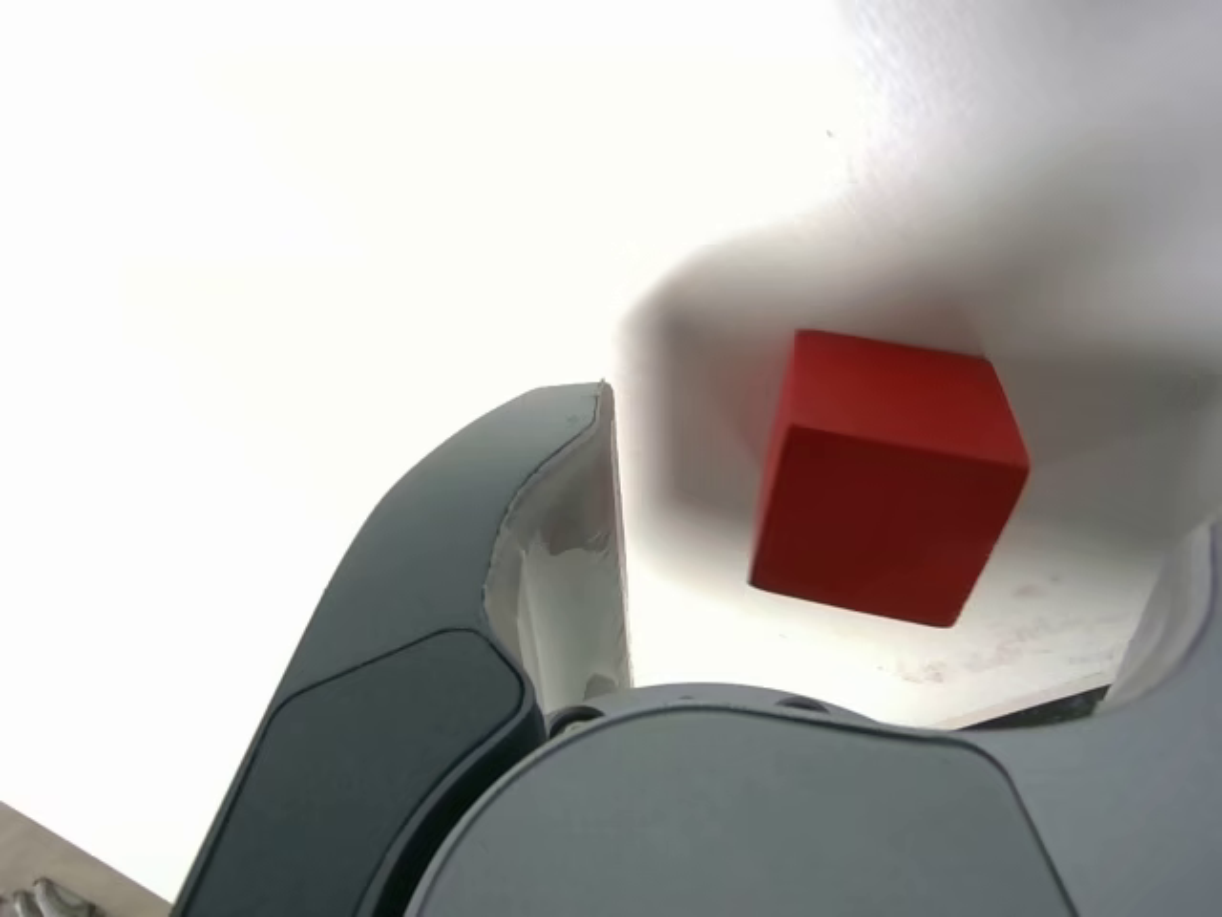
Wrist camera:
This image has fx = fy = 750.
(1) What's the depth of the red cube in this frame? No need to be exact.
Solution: 5 inches.
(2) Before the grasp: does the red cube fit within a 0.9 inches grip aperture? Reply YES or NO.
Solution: NO.
